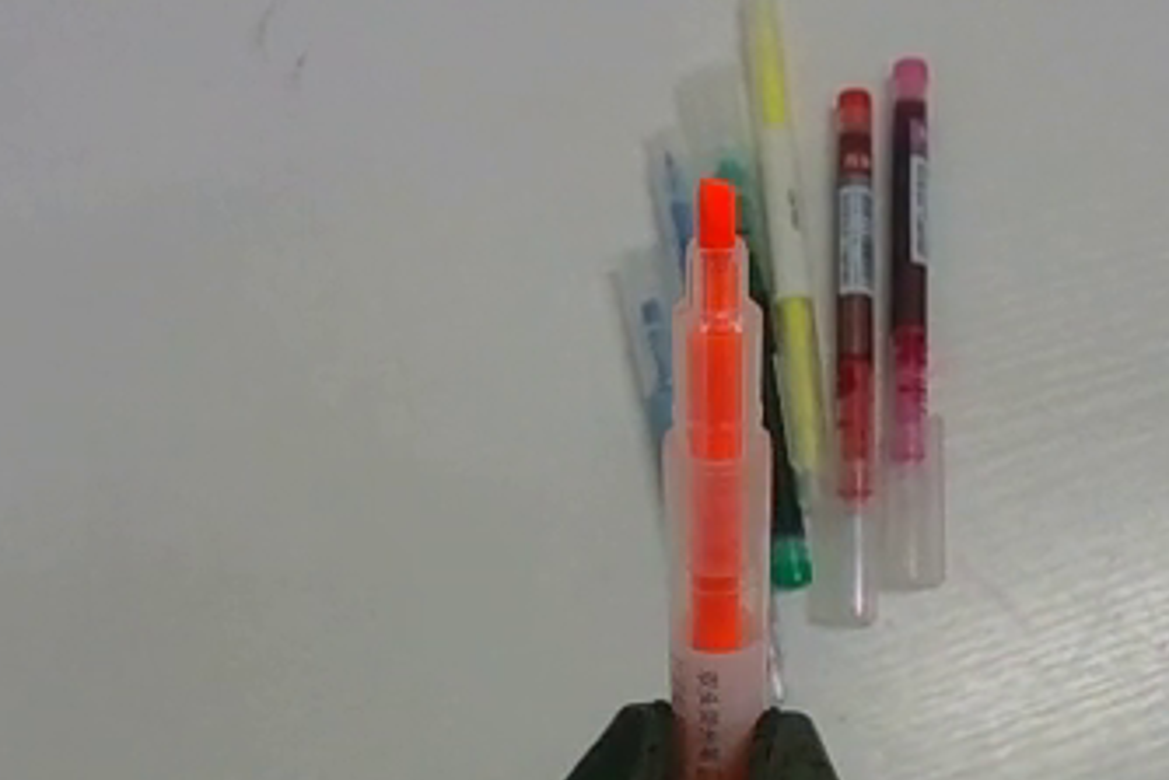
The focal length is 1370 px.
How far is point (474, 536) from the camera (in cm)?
33.9
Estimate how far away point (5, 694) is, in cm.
33.2
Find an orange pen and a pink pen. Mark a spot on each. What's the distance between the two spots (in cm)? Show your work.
Orange pen: at (712, 449), depth: about 12.1 cm
Pink pen: at (915, 431), depth: about 34.0 cm
Difference in the image plane: about 4.9 cm
Depth difference = 34.0 - 12.1 = 21.9 cm
Total distance = sqrt(difference in the image plane^2 + depth difference^2) = sqrt(4.9^2 + 21.9^2) = 22.4 cm
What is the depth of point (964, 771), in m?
0.326
